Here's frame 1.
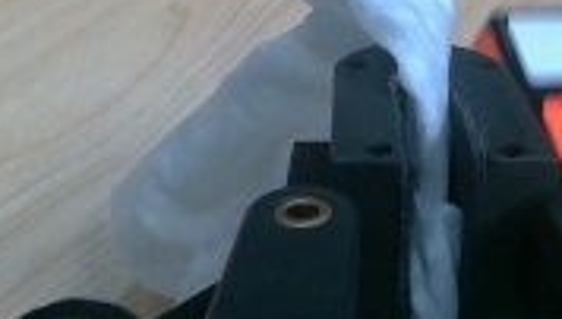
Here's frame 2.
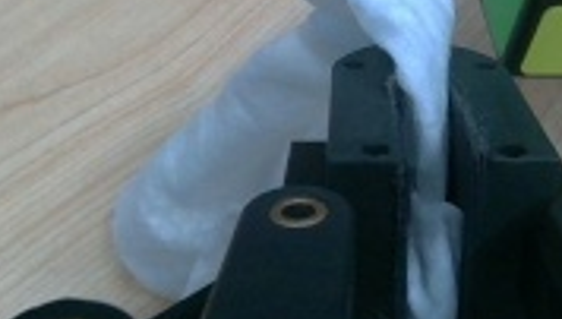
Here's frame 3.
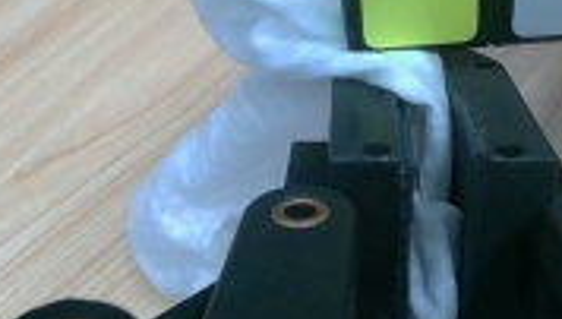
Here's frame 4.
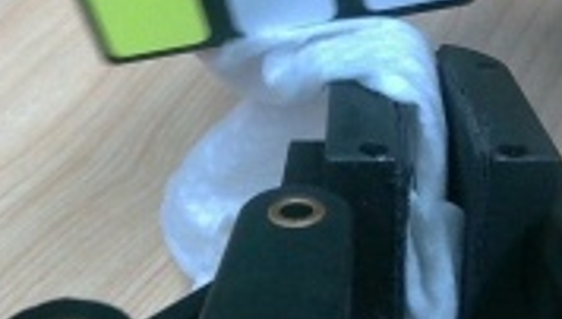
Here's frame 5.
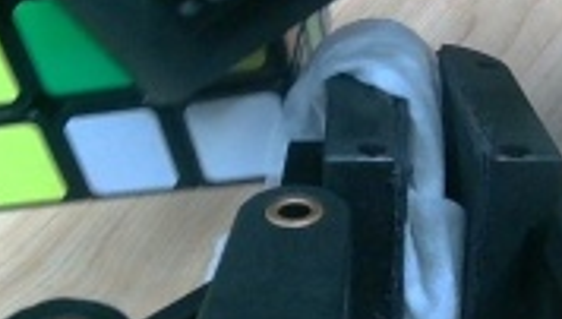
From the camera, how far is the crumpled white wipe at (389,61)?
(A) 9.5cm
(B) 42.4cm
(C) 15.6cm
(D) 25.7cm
A
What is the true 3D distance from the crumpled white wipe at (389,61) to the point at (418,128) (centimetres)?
1.0cm
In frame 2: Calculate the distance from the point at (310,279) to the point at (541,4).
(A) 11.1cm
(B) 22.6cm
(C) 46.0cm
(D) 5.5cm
D
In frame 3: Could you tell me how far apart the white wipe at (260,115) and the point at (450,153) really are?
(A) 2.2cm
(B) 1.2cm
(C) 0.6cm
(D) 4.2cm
D
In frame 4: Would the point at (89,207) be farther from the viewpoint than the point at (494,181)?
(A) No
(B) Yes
B
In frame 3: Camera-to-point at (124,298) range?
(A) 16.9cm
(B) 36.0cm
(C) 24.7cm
A
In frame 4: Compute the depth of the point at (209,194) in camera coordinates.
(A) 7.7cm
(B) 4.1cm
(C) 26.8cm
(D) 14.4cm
D
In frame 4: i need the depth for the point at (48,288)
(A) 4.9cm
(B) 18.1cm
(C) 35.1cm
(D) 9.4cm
B
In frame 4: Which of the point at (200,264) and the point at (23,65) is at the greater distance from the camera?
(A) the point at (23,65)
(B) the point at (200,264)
A
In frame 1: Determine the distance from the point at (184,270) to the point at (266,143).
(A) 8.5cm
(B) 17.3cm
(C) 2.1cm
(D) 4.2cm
D
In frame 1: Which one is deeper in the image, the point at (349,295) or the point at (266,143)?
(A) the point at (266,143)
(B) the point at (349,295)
A
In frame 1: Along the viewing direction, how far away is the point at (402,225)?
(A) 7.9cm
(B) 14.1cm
A
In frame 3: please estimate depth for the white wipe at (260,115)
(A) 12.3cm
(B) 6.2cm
A
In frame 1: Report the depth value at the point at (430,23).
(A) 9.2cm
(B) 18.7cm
A
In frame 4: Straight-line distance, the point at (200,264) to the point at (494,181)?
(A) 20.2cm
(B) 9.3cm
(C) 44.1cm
B
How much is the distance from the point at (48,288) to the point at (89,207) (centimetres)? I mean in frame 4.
2.3cm
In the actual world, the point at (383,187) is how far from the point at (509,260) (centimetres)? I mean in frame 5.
1.7cm
